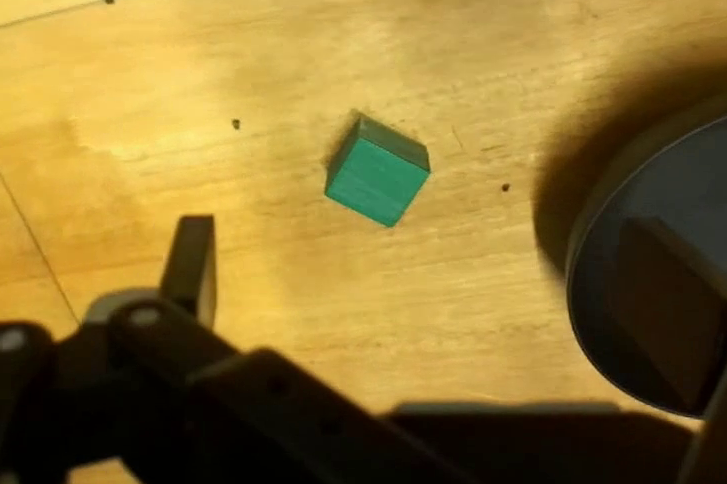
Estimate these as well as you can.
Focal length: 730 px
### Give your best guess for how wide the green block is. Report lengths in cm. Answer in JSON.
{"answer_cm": 4.7}

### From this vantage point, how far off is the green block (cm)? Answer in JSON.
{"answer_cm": 38.7}

